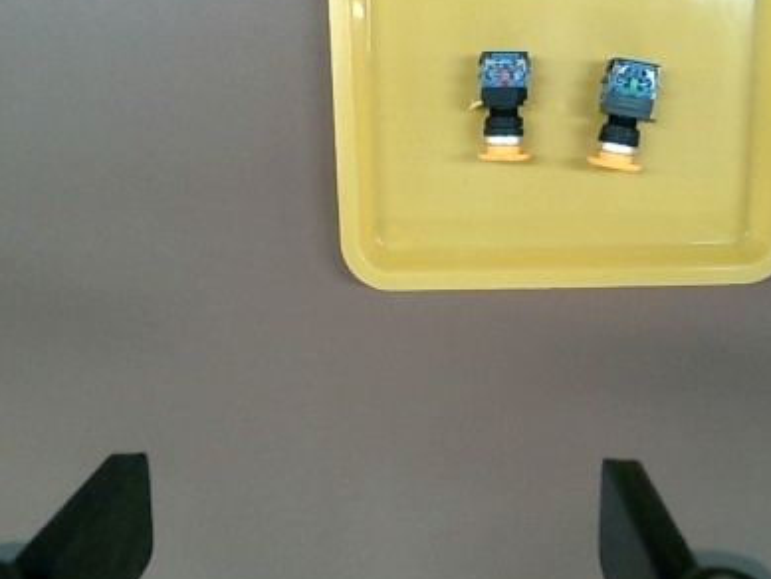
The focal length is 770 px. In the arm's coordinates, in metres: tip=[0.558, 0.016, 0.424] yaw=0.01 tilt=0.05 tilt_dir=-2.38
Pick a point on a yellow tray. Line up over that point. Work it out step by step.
Yellow tray: pixel (429, 195)
Spot straight below the gripper: (434, 191)
Offset right in the image ≈ -0.004 m
Offset up in the image ≈ -0.003 m
Image right, in the arm's axes = (cos(yaw), sin(yaw)) = (cos(0.01), sin(0.01)) = (1.000, 0.010)
Image up, in the arm's axes = (-sin(yaw), cos(yaw)) = (-0.010, 1.000)
Move = offset right · image right + offset up · image up = -0.004 · (1.000, 0.010) + (-0.003) · (-0.010, 1.000) = (-0.004, -0.003) m
New position = tip + move = (0.558, 0.016) + (-0.004, -0.003) = (0.554, 0.013) m
Length of the move = √((-0.004)² + (-0.003)²) = 0.005 m
Lined up to begin with (within 0.02 m)? 0.005 < 0.02, so yes
